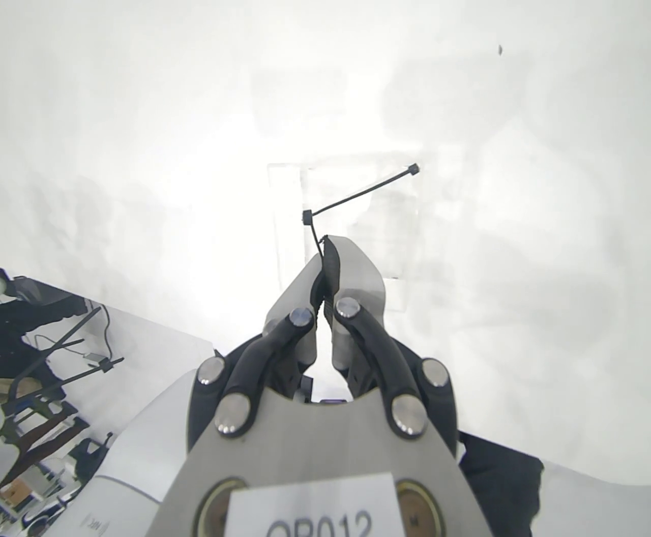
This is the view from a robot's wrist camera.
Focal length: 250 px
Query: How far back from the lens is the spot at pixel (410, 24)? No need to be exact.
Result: Somewhere near 0.13 meters.
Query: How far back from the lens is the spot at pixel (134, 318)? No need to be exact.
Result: Somewhere near 1.69 meters.
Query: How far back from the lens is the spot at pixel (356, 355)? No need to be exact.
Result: Somewhere near 0.08 meters.
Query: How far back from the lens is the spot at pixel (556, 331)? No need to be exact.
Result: Somewhere near 0.16 meters.
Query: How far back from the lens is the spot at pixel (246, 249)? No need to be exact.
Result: Somewhere near 0.22 meters.
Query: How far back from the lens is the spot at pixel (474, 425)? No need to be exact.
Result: Somewhere near 0.21 meters.
